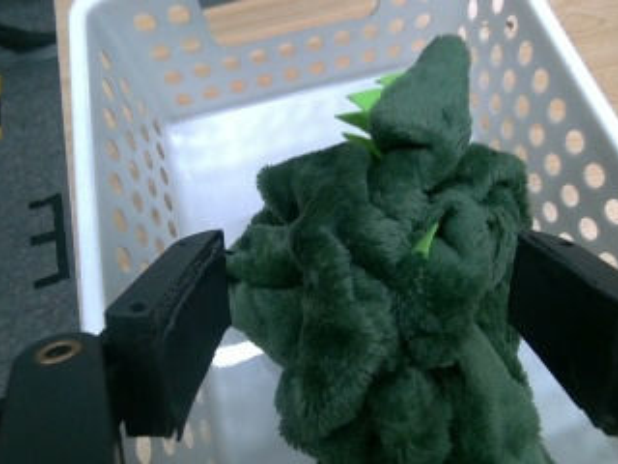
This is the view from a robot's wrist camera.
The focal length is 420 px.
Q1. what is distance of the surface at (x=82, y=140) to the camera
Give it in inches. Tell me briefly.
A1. From the lens, the surface at (x=82, y=140) is about 5.4 in away.

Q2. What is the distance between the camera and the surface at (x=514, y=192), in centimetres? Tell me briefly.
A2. The depth of the surface at (x=514, y=192) is 15.6 cm.

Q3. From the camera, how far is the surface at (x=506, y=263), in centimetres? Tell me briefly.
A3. The camera is separated from the surface at (x=506, y=263) by 14.7 cm.

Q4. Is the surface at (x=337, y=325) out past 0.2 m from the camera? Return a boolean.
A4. false

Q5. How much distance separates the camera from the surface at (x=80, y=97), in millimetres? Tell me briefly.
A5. The distance between the lens and the surface at (x=80, y=97) is 143 mm.

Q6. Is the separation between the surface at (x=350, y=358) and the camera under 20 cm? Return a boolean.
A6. true

